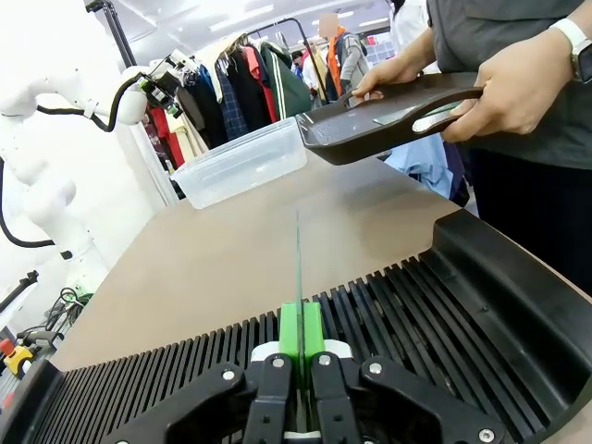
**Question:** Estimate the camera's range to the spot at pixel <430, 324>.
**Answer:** 20.4 cm

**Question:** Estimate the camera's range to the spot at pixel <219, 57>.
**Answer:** 173.4 cm

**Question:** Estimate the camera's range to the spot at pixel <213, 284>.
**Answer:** 40.2 cm

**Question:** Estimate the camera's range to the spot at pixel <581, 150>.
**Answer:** 29.9 cm

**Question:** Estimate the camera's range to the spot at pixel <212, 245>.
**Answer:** 52.7 cm

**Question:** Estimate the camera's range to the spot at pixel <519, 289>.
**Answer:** 15.9 cm

